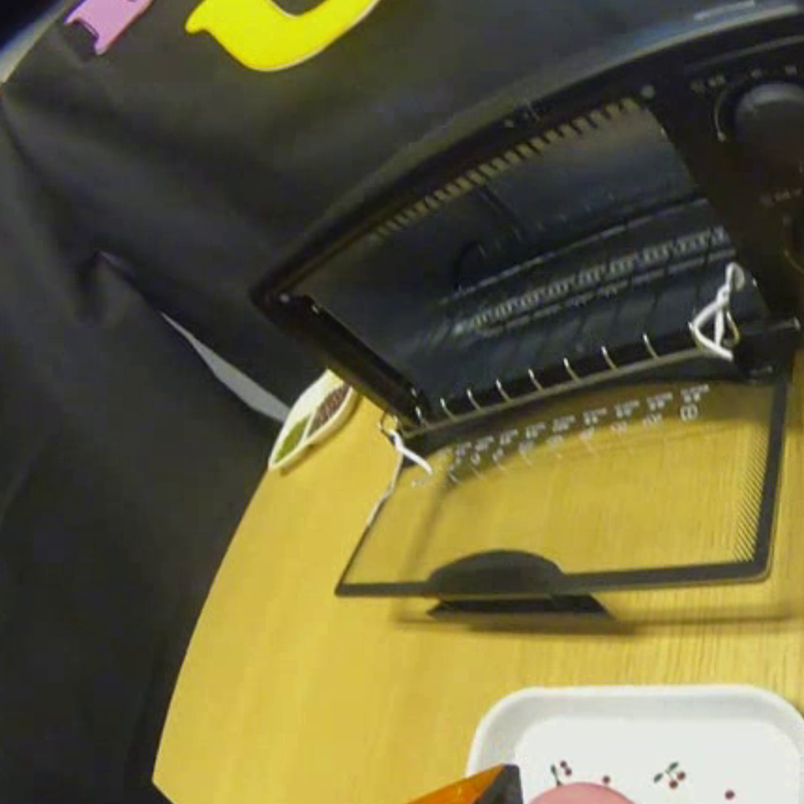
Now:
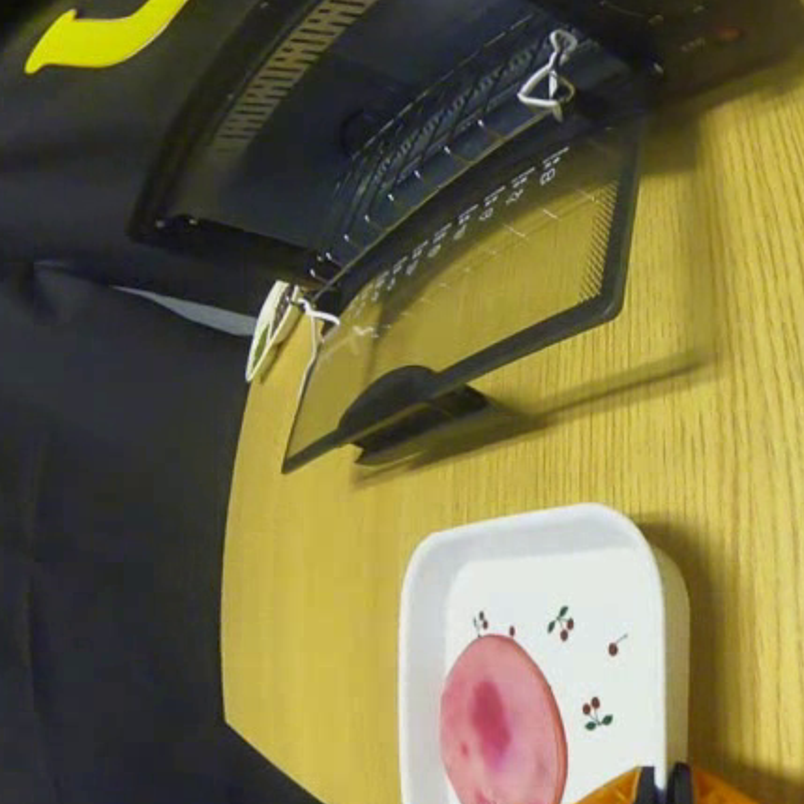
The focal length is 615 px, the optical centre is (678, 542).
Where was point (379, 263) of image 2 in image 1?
[488, 428]
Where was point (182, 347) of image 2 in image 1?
[197, 398]
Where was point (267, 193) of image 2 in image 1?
[376, 300]
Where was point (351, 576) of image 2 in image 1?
[369, 708]
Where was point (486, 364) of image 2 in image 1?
[616, 582]
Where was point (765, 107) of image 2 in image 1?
out of view
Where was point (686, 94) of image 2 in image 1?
out of view
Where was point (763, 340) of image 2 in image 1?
out of view
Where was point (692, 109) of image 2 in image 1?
out of view
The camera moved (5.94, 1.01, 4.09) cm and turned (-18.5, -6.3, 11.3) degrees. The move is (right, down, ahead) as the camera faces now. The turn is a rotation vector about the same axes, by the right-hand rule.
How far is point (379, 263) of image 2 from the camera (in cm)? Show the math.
Match in image 1: (488, 428)
Lens distortion: too large to triangulate
Estimated depth: about 25.6 cm
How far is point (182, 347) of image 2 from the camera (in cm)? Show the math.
Match in image 1: (197, 398)
Lens distortion: too large to triangulate
Estimated depth: about 74.6 cm
